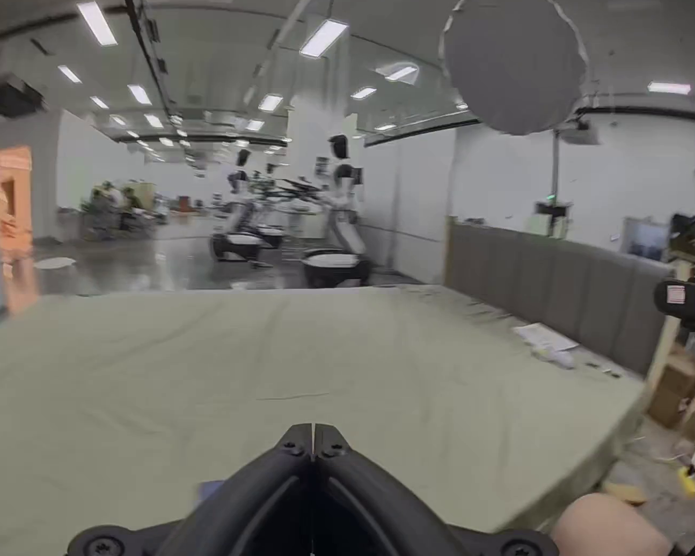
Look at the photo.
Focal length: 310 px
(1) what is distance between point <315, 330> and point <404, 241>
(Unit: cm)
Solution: 315.3cm.
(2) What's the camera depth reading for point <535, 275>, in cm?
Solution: 109.3cm.
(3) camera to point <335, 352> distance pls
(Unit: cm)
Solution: 82.3cm.
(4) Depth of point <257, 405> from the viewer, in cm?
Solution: 53.8cm.
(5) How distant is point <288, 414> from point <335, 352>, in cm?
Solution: 31.1cm.
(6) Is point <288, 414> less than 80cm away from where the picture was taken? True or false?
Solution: True.
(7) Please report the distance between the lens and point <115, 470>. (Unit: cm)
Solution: 30.2cm.
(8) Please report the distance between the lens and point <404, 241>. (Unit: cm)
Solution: 394.2cm.
